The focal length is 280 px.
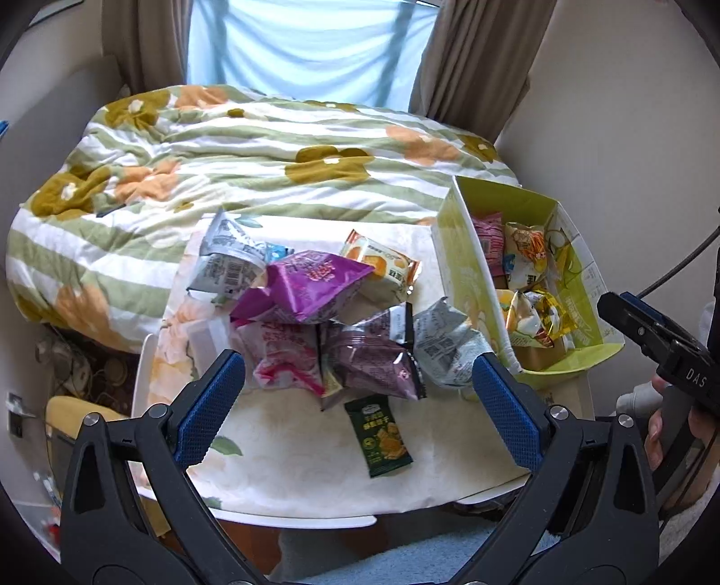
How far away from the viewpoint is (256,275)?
31.1 centimetres

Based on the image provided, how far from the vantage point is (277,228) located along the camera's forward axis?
1.421 ft

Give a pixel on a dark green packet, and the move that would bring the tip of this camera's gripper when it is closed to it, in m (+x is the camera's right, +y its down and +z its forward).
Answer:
(380, 437), offset (0.024, 0.151, 0.149)

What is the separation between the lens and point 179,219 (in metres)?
0.615

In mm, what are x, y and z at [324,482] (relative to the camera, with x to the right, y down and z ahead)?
(-40, 229, 244)

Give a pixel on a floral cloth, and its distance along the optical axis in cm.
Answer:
(293, 459), 25.3 cm

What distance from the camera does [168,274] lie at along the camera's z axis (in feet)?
1.792

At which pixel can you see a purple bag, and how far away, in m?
[306, 288], 0.253 m

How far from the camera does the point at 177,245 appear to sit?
58.6 cm

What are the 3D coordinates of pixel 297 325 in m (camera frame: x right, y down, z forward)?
(-0.074, 0.059, 0.322)

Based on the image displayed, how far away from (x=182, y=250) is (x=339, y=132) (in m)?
0.671

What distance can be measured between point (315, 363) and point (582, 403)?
1.495 feet

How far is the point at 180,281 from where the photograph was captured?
339mm

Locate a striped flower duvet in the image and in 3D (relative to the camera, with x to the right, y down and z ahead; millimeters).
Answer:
(225,149), at (-452, -425, 787)

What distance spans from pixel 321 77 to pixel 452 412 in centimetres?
155.6

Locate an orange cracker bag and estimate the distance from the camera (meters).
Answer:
(383, 266), 0.354 meters

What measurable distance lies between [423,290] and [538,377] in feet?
0.715

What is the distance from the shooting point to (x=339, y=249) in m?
0.424

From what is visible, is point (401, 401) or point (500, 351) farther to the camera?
point (401, 401)

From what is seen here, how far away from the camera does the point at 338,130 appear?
3.033 feet

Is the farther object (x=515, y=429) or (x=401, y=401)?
(x=401, y=401)

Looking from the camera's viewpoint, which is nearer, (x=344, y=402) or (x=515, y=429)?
(x=515, y=429)

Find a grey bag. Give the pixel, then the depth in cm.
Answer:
(446, 342), 27.7 cm
